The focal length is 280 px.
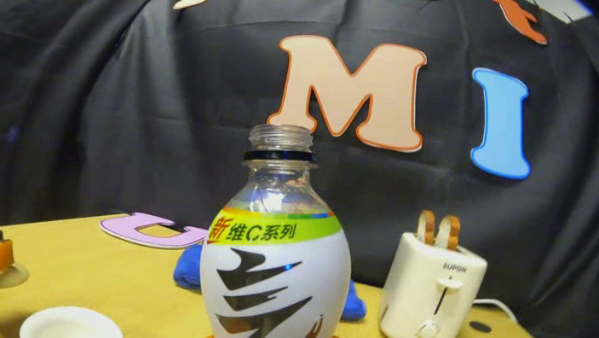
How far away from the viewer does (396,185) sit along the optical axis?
0.61 metres

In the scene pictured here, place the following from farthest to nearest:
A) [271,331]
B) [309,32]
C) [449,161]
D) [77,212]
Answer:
[77,212]
[309,32]
[449,161]
[271,331]

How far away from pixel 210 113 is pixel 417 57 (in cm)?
61.1

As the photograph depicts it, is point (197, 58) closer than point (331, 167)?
No

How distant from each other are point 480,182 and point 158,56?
1.16 m

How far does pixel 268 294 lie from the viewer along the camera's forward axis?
0.08m

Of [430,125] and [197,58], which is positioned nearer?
[430,125]

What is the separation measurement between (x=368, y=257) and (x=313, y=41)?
670mm

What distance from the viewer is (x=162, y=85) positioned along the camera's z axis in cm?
87.0

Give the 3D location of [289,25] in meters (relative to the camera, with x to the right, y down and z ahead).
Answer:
(-0.019, -0.509, 0.739)

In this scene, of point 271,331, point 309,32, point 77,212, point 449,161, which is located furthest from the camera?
point 77,212

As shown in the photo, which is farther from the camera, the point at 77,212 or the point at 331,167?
the point at 77,212

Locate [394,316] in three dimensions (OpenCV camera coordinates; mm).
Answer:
(144, 231, 324)

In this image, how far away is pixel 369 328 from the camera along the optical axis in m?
0.35

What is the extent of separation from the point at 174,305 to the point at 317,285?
1.086ft

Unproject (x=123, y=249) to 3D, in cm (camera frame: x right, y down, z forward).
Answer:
(-39.1, 18.6, 48.8)

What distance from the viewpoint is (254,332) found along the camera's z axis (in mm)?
80

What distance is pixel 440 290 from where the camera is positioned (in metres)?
0.30

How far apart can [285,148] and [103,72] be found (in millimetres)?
1413

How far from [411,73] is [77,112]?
4.224 ft

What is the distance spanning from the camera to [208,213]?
73.6 cm

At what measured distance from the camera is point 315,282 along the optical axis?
86mm

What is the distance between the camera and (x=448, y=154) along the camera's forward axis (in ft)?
1.88
